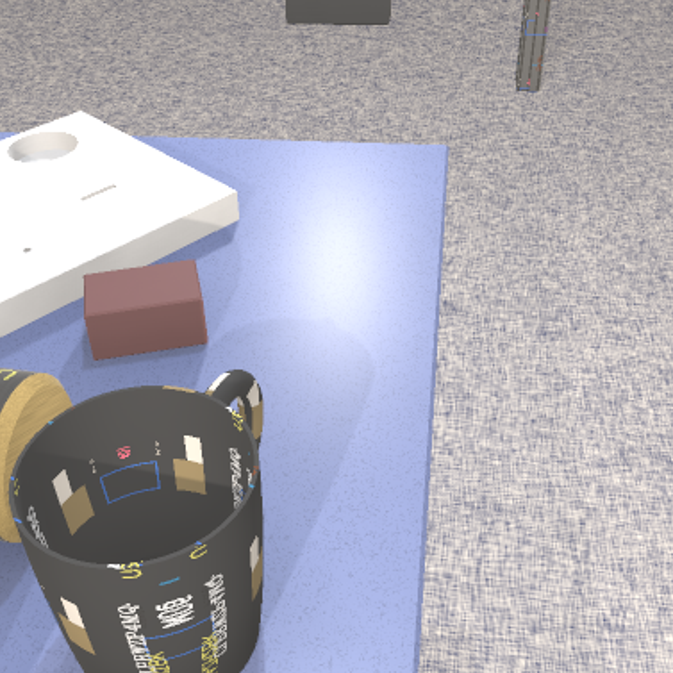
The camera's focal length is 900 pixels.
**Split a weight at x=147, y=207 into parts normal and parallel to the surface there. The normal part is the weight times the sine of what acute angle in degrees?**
90°

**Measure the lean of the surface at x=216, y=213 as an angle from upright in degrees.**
1°

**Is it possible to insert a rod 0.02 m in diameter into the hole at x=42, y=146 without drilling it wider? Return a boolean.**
True

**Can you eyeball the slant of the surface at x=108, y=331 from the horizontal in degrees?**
90°

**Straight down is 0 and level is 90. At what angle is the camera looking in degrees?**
52°

